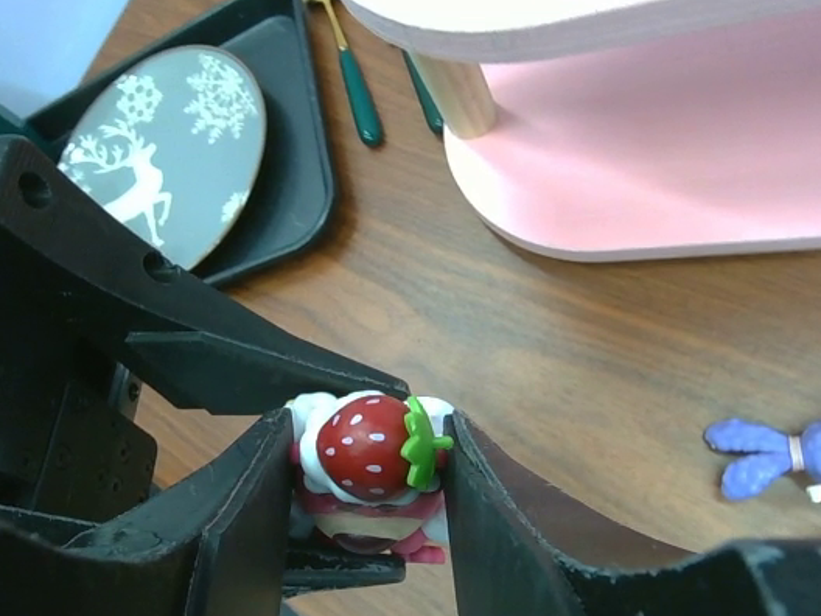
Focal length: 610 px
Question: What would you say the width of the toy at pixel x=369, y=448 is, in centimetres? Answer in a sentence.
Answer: A grasp on the toy at pixel x=369, y=448 requires a jaw opening of about 2.3 cm.

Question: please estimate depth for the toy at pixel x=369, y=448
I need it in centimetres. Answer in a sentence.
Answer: The distance from the camera to the toy at pixel x=369, y=448 is 11.8 cm.

